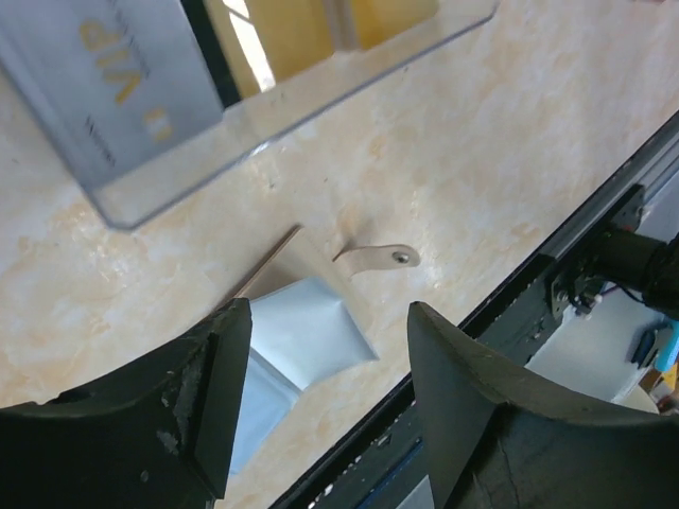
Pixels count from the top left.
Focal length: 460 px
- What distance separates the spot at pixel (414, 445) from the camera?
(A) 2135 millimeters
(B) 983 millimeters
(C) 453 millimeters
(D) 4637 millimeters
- C
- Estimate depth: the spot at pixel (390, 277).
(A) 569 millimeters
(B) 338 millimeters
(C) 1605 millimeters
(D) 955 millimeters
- B
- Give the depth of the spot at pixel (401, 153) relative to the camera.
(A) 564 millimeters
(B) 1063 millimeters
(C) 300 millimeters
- C
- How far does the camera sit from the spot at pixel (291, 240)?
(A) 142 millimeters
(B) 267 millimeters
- B
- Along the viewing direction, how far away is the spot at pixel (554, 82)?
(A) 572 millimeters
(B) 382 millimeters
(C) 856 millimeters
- B
